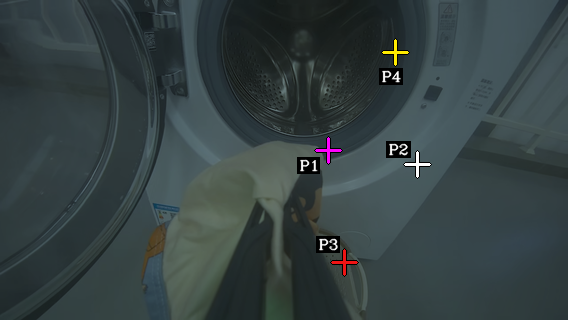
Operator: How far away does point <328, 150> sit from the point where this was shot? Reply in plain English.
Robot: 402 millimetres, roughly.
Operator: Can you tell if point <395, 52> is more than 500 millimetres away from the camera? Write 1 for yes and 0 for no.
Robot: 0
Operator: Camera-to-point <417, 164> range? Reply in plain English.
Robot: The depth is 391 millimetres.
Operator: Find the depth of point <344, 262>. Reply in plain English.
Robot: Estimated at 453 millimetres.
